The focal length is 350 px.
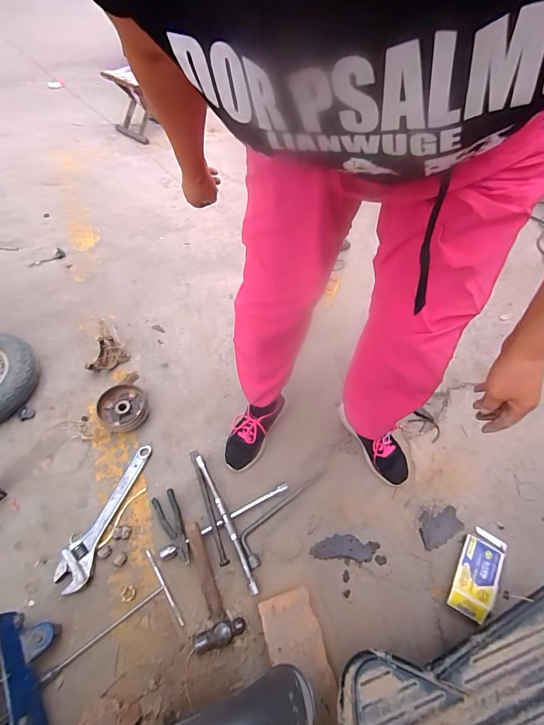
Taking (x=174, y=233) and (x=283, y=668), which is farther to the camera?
(x=174, y=233)

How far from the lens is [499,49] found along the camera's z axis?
0.151 meters

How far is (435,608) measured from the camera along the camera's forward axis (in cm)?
78.5

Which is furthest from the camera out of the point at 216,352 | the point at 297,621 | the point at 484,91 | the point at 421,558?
the point at 216,352

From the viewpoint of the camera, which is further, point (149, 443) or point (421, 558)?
point (149, 443)

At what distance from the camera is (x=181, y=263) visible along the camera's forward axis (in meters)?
1.411

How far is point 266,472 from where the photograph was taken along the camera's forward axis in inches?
37.07

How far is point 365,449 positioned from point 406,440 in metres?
0.132

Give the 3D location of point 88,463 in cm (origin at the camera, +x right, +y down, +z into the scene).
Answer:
(-49.8, 27.4, 95.6)

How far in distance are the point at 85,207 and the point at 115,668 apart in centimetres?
168.4

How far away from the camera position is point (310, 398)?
104.8cm

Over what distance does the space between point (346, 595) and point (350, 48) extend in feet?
3.066

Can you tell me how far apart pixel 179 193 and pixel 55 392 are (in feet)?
3.604

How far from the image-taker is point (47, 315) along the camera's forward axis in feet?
4.015

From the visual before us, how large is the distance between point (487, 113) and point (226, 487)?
2.925ft

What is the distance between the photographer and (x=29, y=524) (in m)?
0.874

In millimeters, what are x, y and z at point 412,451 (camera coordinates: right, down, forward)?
(390, 247, 974)

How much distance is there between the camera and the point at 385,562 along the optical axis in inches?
32.69

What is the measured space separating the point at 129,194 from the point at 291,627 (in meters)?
1.805

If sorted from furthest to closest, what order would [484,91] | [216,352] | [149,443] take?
[216,352]
[149,443]
[484,91]

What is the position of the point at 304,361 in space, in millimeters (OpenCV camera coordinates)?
(100, -2, 1082)

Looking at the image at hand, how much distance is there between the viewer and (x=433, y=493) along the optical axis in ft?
3.002
